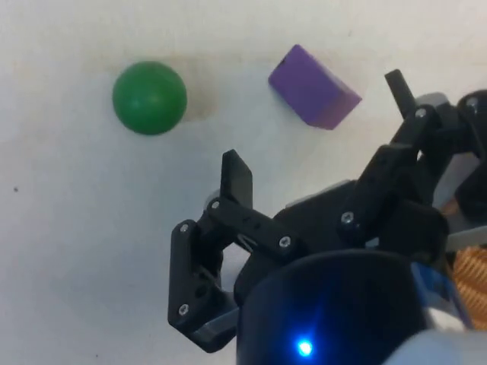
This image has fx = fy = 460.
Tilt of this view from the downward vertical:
31 degrees
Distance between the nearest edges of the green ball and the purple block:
5 cm
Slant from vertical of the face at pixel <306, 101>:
45 degrees
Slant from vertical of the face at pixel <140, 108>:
83 degrees
